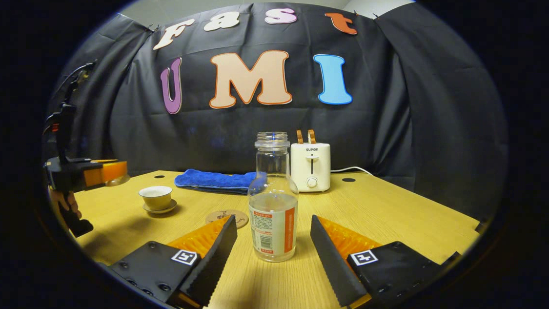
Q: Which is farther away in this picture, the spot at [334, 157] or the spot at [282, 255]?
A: The spot at [334, 157] is deeper.
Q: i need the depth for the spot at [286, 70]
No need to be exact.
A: Estimated at 62 cm.
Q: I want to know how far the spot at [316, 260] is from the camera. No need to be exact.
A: 17 cm.
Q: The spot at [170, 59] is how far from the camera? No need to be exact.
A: Depth: 59 cm.
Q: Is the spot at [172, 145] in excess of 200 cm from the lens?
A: no
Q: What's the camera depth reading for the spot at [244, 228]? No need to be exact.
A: Close to 27 cm.
